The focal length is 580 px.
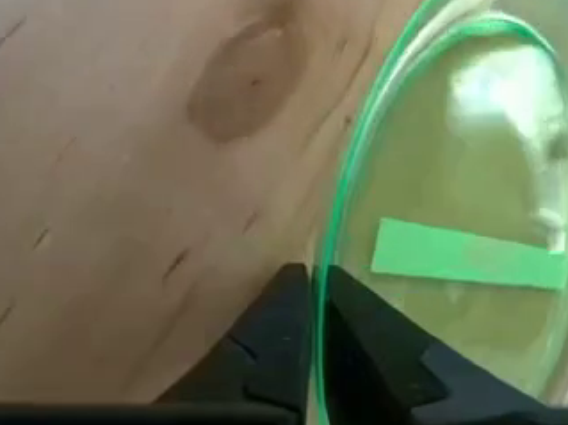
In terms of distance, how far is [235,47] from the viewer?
9.6cm

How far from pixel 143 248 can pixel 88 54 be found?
0.101 ft

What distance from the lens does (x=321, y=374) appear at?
9.4cm

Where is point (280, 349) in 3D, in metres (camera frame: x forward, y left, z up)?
(0.071, 0.001, -0.017)

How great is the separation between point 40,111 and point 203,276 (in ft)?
0.128

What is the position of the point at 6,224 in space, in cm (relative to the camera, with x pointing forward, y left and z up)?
(7.7, 3.8, -0.2)

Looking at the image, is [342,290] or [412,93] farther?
[412,93]

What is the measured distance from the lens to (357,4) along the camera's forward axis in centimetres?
11.3

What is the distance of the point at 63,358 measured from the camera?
0.086 meters

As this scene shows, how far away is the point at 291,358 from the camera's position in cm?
6.9

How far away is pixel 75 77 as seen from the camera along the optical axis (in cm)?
7.9

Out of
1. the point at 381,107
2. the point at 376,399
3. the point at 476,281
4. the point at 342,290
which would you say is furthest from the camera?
the point at 476,281

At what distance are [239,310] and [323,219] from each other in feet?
0.082

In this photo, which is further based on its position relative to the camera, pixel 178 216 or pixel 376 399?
pixel 178 216

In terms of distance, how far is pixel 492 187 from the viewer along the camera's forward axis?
0.512ft

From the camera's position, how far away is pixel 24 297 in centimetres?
8.0

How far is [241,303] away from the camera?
106 millimetres

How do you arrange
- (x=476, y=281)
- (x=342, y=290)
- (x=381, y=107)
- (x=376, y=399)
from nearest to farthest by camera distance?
(x=376, y=399)
(x=342, y=290)
(x=381, y=107)
(x=476, y=281)

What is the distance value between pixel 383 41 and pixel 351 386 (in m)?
0.073

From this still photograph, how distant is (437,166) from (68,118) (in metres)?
0.089

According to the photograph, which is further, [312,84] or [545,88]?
[545,88]

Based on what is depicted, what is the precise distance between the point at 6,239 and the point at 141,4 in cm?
3.9

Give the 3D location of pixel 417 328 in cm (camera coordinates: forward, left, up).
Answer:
(7.9, -1.8, -1.6)
